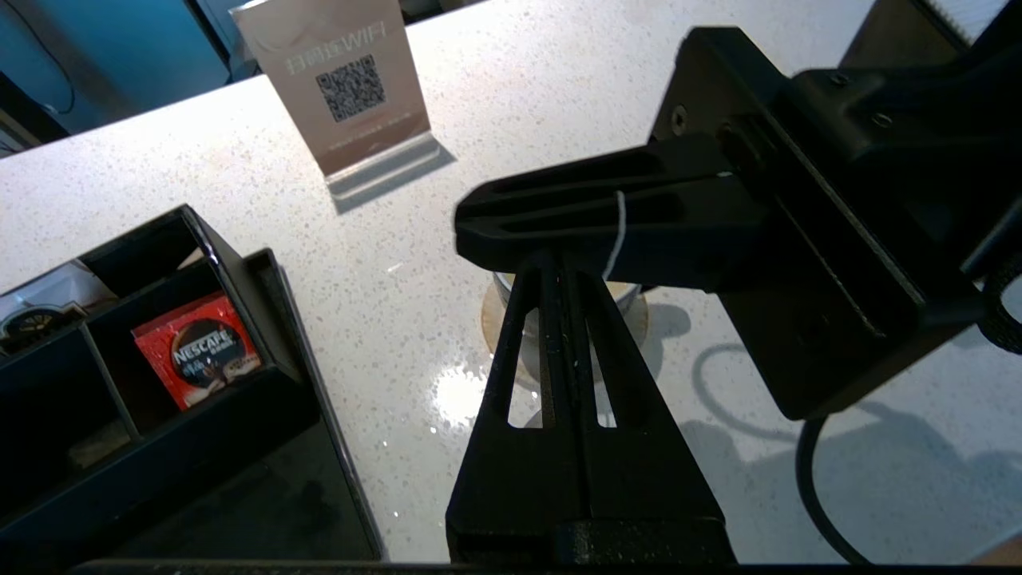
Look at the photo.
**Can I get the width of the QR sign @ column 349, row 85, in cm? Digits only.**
4.4

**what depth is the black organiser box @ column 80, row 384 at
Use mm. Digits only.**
326

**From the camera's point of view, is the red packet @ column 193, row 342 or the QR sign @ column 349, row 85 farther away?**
QR sign

